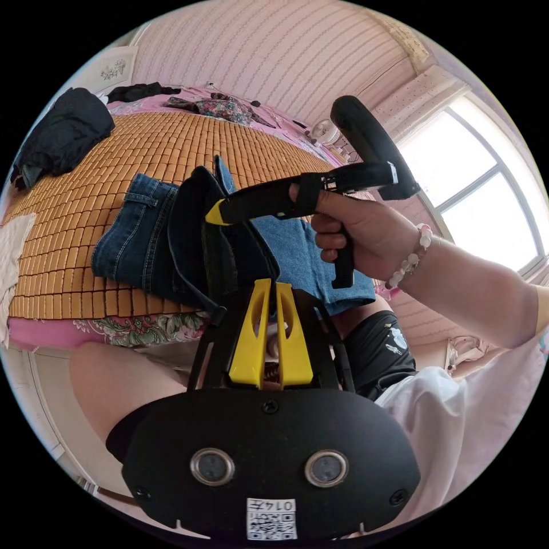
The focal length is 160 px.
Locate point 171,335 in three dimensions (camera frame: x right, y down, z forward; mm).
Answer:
(-177, 94, 229)

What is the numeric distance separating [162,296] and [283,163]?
680mm

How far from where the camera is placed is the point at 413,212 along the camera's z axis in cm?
133.6

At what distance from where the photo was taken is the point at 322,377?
60mm

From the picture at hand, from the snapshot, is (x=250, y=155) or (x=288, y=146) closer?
(x=250, y=155)

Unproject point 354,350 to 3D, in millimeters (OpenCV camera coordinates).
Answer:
(202, 184, 369)

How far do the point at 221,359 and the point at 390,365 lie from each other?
39.5 centimetres

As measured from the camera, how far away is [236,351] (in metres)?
0.070

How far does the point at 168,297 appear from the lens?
211mm

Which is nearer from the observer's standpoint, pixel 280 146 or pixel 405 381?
pixel 405 381

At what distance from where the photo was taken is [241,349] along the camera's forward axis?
0.072m

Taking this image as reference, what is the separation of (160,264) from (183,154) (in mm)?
389

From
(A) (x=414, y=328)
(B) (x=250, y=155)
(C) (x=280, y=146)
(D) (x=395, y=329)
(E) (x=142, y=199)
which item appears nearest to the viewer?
(E) (x=142, y=199)

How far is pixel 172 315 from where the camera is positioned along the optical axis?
223mm

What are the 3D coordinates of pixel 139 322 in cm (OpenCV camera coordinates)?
(-21.9, 6.8, 19.4)

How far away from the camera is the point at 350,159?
1269 millimetres

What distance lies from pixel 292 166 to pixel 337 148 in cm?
106.6

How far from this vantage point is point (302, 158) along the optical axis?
2.377 feet

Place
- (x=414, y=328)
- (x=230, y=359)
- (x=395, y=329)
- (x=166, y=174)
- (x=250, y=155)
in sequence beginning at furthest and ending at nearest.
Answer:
(x=414, y=328), (x=250, y=155), (x=395, y=329), (x=166, y=174), (x=230, y=359)

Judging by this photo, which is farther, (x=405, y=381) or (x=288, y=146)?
(x=288, y=146)

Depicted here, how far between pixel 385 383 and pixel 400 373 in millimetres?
36

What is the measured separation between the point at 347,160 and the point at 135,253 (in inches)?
72.93

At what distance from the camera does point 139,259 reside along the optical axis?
18.6 cm
